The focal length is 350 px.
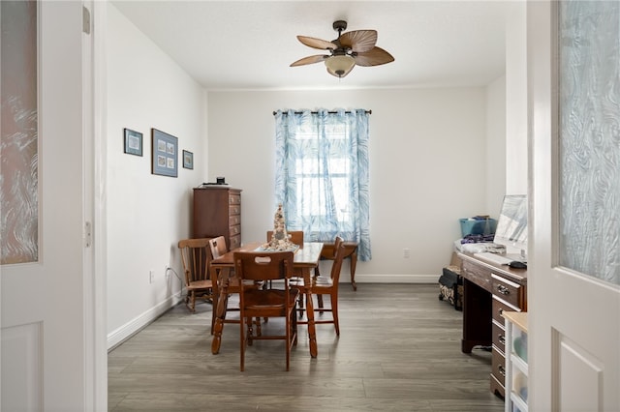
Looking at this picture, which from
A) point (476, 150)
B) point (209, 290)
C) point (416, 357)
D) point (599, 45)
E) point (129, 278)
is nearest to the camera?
point (599, 45)

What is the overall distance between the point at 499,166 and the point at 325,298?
9.60ft

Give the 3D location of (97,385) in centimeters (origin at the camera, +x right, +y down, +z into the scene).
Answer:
(-79, 67, 130)

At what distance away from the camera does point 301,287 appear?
2.99m

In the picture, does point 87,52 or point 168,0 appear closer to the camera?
point 87,52

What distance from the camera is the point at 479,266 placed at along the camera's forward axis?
2.34 metres

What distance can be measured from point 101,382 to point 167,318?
2.47 metres

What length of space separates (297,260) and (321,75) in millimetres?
2854

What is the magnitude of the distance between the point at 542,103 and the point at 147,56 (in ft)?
12.0

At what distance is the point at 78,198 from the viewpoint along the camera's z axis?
1191 millimetres

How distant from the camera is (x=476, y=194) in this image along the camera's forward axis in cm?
512

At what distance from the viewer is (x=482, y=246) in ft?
8.68

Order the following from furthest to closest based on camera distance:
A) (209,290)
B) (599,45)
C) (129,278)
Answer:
(209,290), (129,278), (599,45)

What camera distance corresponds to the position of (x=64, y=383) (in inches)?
45.6

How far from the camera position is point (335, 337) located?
3.10 m

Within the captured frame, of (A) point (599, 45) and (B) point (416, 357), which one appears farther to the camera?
(B) point (416, 357)

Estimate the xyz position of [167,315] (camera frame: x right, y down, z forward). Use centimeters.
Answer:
(-153, 118, 374)

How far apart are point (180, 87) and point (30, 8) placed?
136 inches

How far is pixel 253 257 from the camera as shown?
242cm

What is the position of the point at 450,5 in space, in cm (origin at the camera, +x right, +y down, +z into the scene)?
(120, -171, 298)

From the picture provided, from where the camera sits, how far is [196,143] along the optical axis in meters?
4.93

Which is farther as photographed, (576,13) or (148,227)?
(148,227)

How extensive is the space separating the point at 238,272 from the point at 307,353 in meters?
0.91
